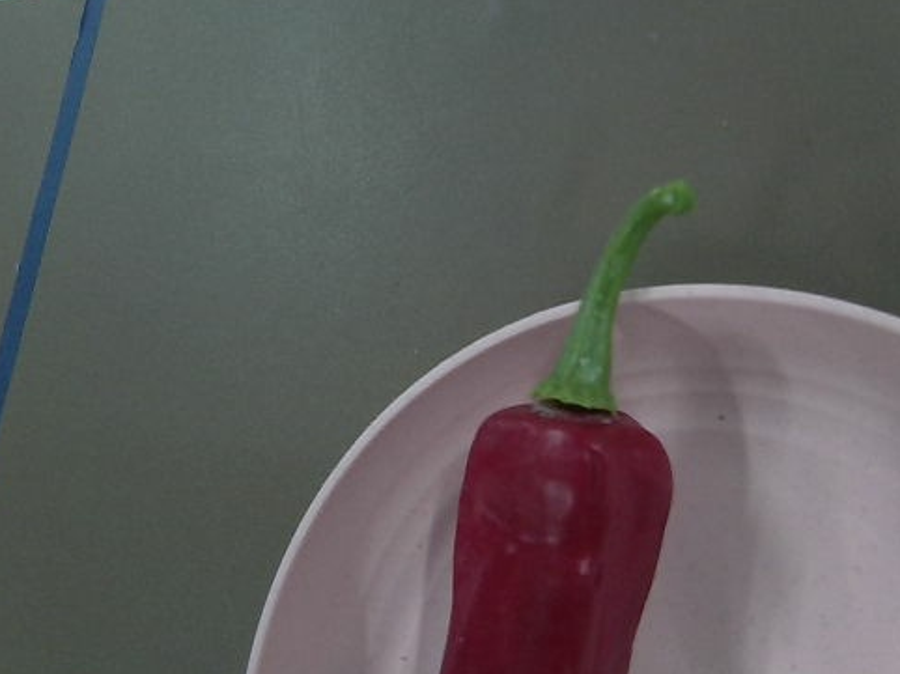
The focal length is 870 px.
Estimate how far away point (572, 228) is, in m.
0.231
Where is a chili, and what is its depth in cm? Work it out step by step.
Pixel: (559, 574)
Endpoints: (470, 442), (669, 465)
Size in the image = sqrt((669 - 470)^2 + (465 - 442)^2) = 200 px
True size ≈ 4.1 cm
Distance = focal length * true size / size in the image = 870 * 4.1 / 200 = 17.8 cm
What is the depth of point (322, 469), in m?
0.245
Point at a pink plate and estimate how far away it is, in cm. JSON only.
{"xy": [869, 538], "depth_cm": 17.8}
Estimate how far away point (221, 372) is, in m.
0.269
